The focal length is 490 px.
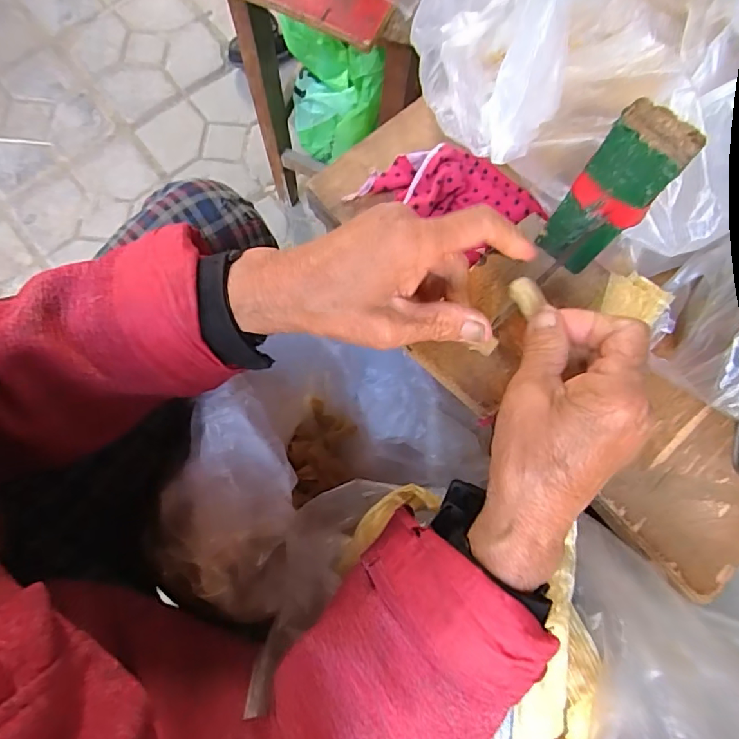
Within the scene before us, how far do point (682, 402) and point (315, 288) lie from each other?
269 mm

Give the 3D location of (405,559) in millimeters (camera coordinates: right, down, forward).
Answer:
(19, 101, 263)

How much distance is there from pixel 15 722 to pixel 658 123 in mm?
378

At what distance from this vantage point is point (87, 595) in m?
0.329

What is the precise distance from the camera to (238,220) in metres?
0.356

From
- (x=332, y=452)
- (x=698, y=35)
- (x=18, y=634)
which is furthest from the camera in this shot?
(x=332, y=452)

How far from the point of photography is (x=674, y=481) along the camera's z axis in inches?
13.05

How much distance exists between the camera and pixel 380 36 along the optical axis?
0.449 metres

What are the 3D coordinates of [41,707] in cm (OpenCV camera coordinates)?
(-13.5, 13.9, 20.3)

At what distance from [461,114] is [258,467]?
10.99 inches

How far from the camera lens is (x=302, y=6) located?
43.5 centimetres

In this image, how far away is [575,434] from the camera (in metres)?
0.227

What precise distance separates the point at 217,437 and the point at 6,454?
0.125 metres

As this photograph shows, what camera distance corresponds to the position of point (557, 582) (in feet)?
0.914

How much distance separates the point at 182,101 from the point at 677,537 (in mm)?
992

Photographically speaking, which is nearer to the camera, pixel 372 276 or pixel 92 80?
pixel 372 276

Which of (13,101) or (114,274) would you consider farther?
(13,101)

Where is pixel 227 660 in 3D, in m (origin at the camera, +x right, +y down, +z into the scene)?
(-0.097, 0.198, 0.335)

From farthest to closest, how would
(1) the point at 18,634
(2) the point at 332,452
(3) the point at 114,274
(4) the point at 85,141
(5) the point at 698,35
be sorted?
(4) the point at 85,141 → (2) the point at 332,452 → (5) the point at 698,35 → (3) the point at 114,274 → (1) the point at 18,634

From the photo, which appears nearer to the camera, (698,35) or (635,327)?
(635,327)

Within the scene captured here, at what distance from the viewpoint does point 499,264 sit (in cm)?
34.3

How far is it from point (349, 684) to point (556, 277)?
27.9 centimetres

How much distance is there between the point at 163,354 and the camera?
0.269m
